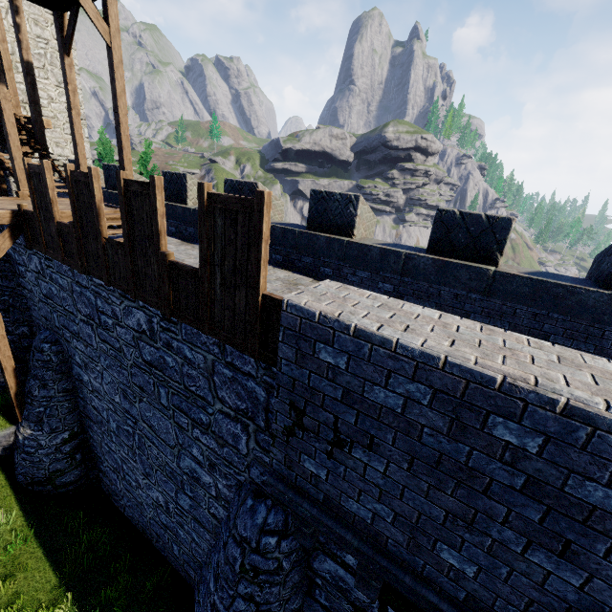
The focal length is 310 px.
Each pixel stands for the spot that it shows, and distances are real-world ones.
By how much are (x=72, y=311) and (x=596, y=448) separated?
9822 millimetres

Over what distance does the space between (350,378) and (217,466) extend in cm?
420

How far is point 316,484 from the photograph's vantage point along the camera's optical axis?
11.9 ft

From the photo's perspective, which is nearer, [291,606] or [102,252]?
[291,606]

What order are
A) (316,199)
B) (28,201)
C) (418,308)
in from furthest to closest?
(28,201)
(316,199)
(418,308)

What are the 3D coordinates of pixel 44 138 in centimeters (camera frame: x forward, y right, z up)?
(1173, -1003, 644)

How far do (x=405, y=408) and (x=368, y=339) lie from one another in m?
0.69

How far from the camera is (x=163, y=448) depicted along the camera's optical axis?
22.6 ft

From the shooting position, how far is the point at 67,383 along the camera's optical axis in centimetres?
913

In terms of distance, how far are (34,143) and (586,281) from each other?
58.1ft

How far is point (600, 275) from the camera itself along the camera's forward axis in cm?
521

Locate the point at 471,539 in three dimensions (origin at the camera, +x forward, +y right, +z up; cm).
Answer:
(267, 145, -204)

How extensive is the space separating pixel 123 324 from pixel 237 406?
333 cm

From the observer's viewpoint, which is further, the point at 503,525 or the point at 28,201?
the point at 28,201

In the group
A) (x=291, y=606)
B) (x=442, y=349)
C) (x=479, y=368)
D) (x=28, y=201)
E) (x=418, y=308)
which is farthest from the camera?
(x=28, y=201)

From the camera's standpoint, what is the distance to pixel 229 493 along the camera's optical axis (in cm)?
577

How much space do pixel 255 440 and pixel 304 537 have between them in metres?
1.53

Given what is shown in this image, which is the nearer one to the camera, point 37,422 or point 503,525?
point 503,525

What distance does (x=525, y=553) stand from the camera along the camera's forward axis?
8.00ft

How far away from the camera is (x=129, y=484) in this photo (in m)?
8.80

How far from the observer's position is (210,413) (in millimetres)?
5422

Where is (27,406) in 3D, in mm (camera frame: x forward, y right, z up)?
(9031, -8227, -2977)

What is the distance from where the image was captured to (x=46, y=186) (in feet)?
21.5
